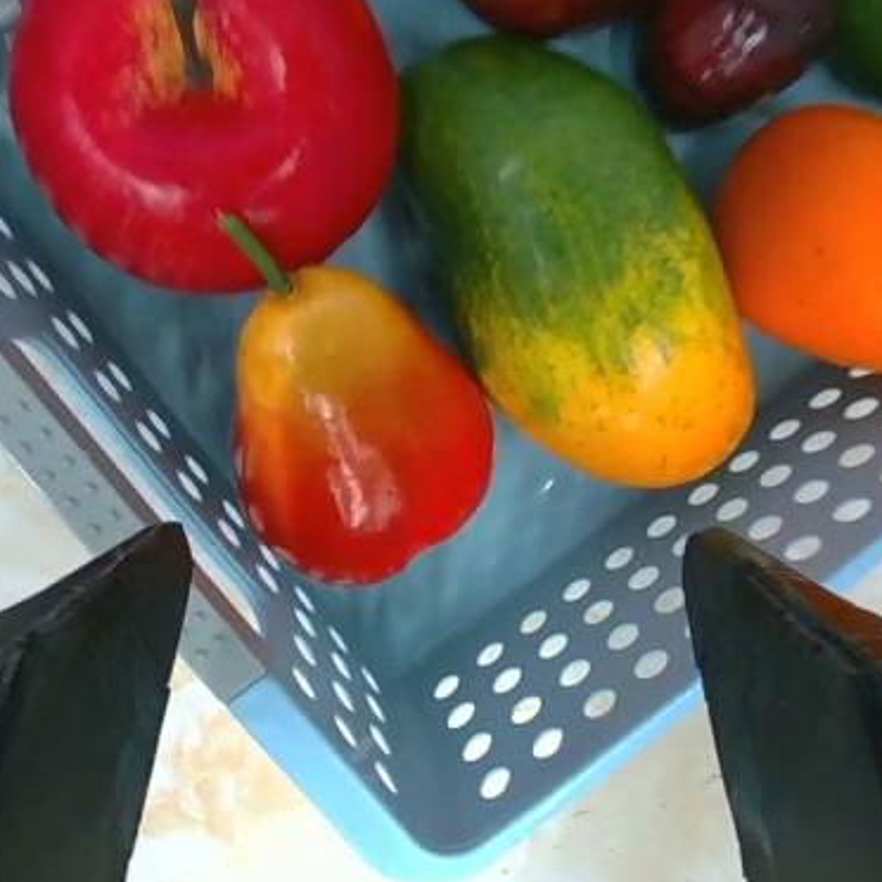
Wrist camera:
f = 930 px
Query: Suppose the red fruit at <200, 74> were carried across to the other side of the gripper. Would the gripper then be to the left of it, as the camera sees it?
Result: yes
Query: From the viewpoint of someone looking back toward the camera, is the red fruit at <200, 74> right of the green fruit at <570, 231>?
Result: yes
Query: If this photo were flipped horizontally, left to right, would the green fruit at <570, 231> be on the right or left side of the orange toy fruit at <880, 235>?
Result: right
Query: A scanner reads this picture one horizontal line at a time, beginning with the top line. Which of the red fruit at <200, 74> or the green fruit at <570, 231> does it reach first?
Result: the red fruit
